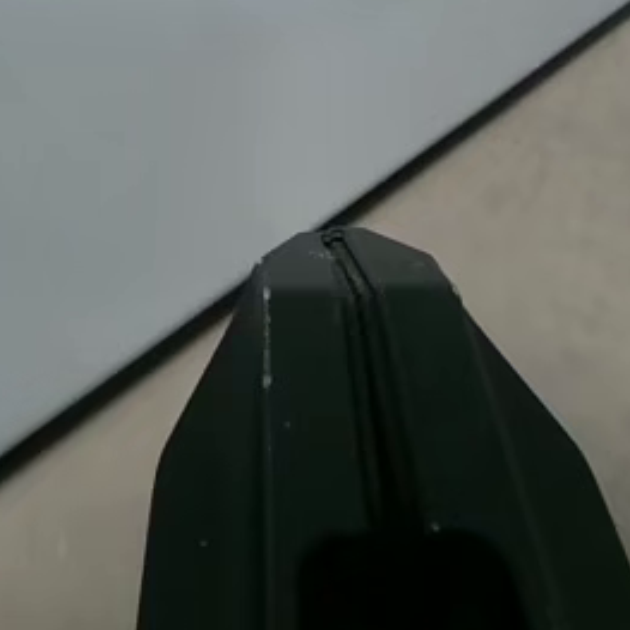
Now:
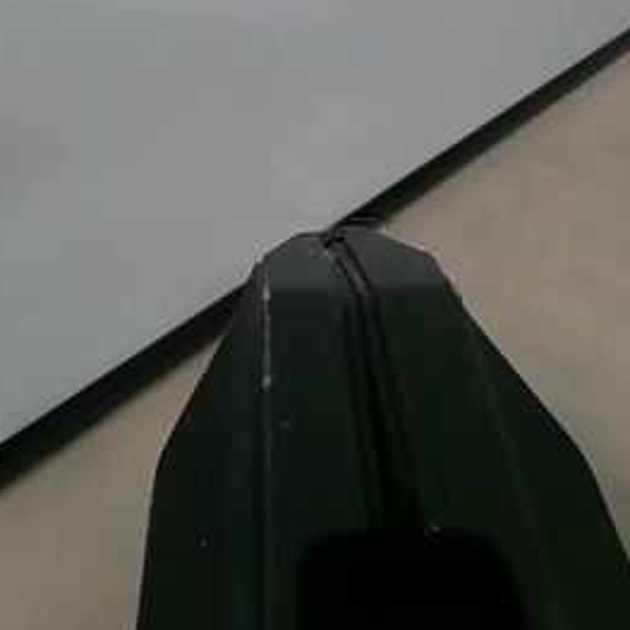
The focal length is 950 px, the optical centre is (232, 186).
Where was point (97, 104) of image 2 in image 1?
[192, 101]
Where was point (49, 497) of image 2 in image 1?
[153, 426]
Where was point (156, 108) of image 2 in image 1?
[239, 103]
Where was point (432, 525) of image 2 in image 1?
on the gripper
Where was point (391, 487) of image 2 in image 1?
on the gripper
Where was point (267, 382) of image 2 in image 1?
on the gripper
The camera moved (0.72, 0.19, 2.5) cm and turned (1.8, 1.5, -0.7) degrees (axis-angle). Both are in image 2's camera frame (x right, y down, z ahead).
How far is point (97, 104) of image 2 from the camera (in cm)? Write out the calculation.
Match in image 1: (192, 101)
Lens distortion: small
Without the rotation = (192, 101) rotated by (-1.8, -1.5, 0.7) degrees = (168, 130)
Disparity in x = 168 - 97 = 71 px
Pixels from centre = 168 - 232 = -64 px
Depth = (focal length × move right - pixels from centre × move ahead) / disparity = (950 × 0.72 - (-64) × 2.5) / 71 = (684 - (-160)) / 71 = 844 / 71 = 11.9 cm
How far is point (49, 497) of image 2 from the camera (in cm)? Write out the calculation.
Match in image 1: (153, 426)
Lens distortion: small
Without the rotation = (153, 426) rotated by (-1.8, -1.5, 0.7) degrees = (124, 458)
Disparity in x = 124 - 49 = 75 px
Pixels from centre = 124 - 232 = -108 px
Depth = (focal length × move right - pixels from centre × move ahead) / disparity = (950 × 0.72 - (-108) × 2.5) / 75 = (684 - (-270)) / 75 = 954 / 75 = 12.7 cm
